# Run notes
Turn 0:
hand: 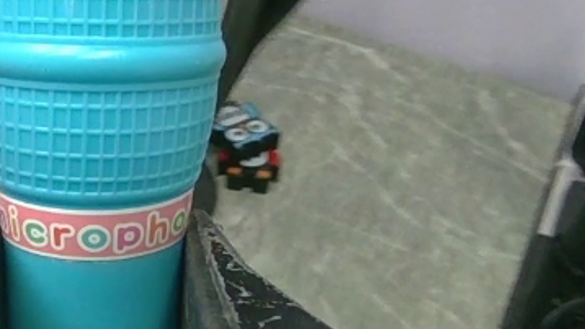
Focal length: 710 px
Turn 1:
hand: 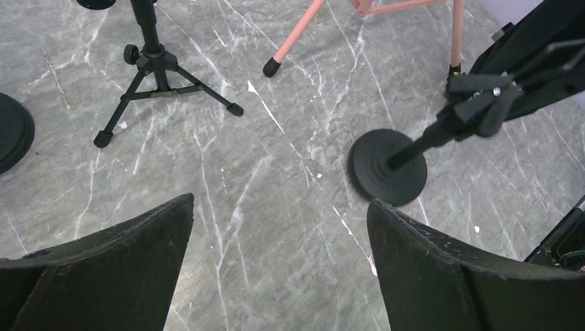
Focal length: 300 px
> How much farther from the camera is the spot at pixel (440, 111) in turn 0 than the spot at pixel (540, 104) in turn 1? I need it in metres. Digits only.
0.537
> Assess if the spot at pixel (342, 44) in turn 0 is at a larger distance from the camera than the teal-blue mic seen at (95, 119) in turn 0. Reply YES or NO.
YES
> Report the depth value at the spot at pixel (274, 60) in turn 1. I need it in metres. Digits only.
0.434
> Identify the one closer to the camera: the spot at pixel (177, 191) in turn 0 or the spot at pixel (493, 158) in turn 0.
spot at pixel (177, 191) in turn 0
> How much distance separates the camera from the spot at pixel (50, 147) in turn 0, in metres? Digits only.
0.105
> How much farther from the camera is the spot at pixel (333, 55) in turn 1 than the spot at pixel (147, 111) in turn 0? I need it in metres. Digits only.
0.393
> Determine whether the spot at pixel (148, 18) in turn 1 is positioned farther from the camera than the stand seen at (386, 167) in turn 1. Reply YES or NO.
NO
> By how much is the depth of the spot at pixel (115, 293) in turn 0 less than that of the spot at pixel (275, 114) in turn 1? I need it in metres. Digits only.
0.312
